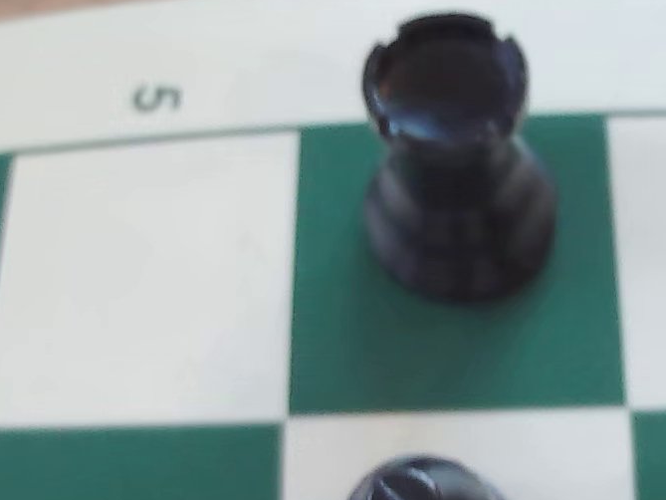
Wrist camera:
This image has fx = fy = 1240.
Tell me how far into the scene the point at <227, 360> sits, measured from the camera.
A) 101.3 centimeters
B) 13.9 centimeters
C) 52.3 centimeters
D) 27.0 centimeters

B)

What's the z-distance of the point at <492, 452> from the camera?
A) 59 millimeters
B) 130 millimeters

B)

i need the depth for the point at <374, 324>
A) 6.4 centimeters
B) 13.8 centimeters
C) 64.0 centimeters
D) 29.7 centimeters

B)

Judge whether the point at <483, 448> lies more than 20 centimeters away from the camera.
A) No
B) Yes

A)

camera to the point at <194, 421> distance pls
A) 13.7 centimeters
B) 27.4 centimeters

A)

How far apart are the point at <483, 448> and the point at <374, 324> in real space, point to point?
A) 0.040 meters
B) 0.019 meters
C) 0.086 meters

B)

